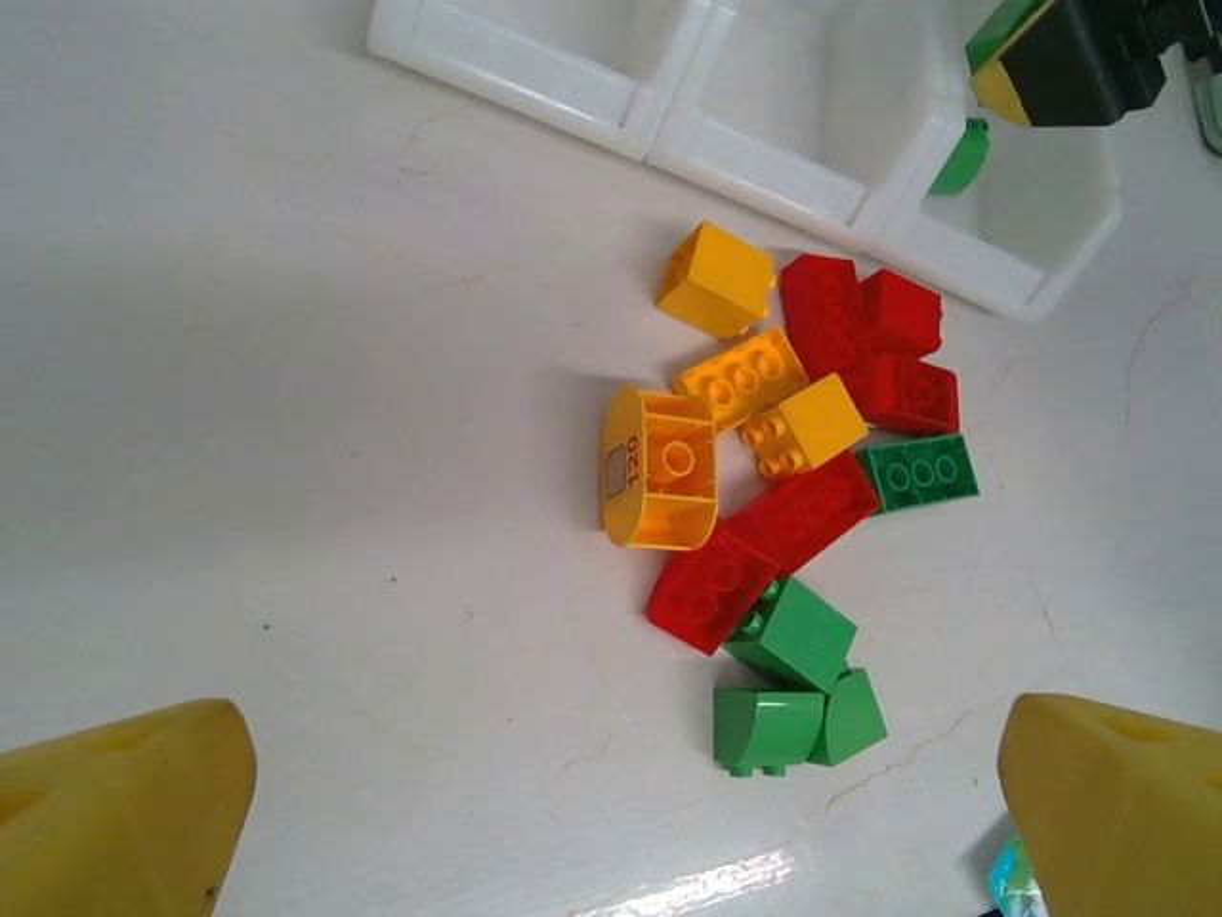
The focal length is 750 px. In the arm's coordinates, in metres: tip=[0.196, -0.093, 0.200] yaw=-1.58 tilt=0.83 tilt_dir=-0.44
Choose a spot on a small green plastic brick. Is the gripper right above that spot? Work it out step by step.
Small green plastic brick: at (766, 730)
Where the gripper would land: (396, 703)
Offset right in the picture: about 0.134 m
Offset up in the picture: about -0.012 m
Picture right, in the arm's axes = (cos(yaw), sin(yaw)) = (cos(-1.58), sin(-1.58)) = (-0.009, -1.000)
Picture up, in the arm's axes = (-sin(yaw), cos(yaw)) = (1.000, -0.009)
Move = offset right * picture right + offset up * picture up = 0.134 * (-0.009, -1.000) + (-0.012) * (1.000, -0.009) = (-0.013, -0.134) m
Target = tip + move = (0.196, -0.093) + (-0.013, -0.134) = (0.183, -0.227) m
Length of the move = sqrt((-0.013)^2 + (-0.134)^2) = 0.135 m
Lined up (within 0.02 m)? 0.135 >= 0.02, so no
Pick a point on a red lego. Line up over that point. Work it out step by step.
Red lego: at (707, 591)
Where the gripper would land: (396, 703)
Offset right in the picture: about 0.115 m
Offset up in the picture: about 0.041 m
Picture right, in the arm's axes = (cos(yaw), sin(yaw)) = (cos(-1.58), sin(-1.58)) = (-0.009, -1.000)
Picture up, in the arm's axes = (-sin(yaw), cos(yaw)) = (1.000, -0.009)
Move = offset right * picture right + offset up * picture up = 0.115 * (-0.009, -1.000) + 0.041 * (1.000, -0.009) = (0.040, -0.115) m
Target = tip + move = (0.196, -0.093) + (0.040, -0.115) = (0.236, -0.208) m
Length of the move = sqrt(0.040^2 + (-0.115)^2) = 0.122 m
Lined up already (within 0.02 m)? 0.122 >= 0.02, so no
